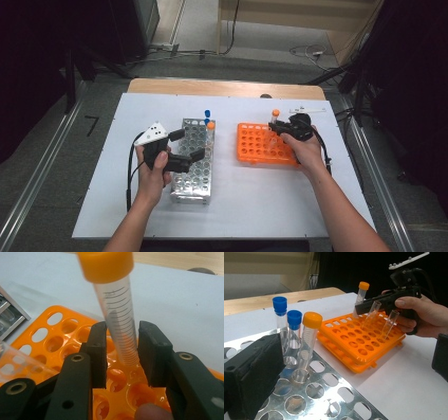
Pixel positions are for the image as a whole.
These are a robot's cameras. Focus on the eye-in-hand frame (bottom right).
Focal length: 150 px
Depth check: which is nearer the camera, the spot at (419, 308) or the metal rack near (333, 391)? Answer: metal rack near (333, 391)
From this vantage point, how far off is the spot at (293, 382) (centimeters)? Roughly is fine. Answer: 16
What depth does the camera see the spot at (327, 325) at (centimeters)? Roughly is fine. Answer: 31
